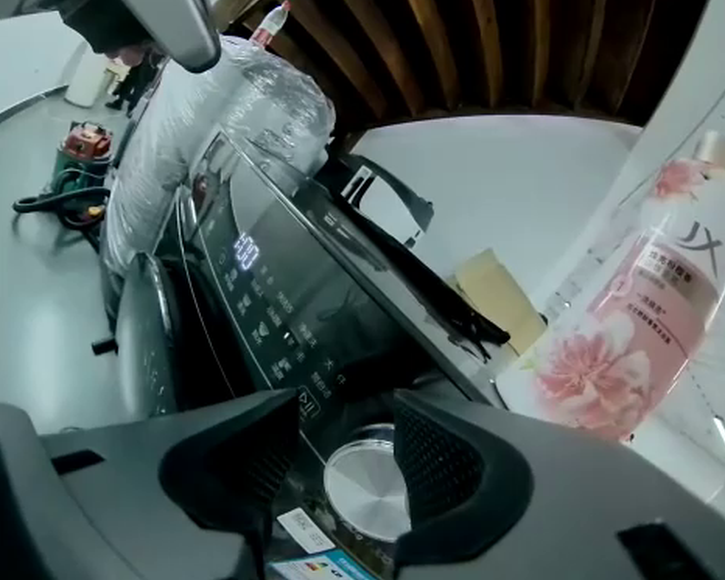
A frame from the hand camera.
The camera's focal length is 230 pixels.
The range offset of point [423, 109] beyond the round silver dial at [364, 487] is 51.3 inches.
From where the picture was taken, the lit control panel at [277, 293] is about 5.7 inches away.
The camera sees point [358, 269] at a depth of 4.9 inches.
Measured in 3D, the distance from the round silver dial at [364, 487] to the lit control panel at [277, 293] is 4.7 inches.
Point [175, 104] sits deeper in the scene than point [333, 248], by 11.7 inches.
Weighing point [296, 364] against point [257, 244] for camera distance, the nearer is point [296, 364].
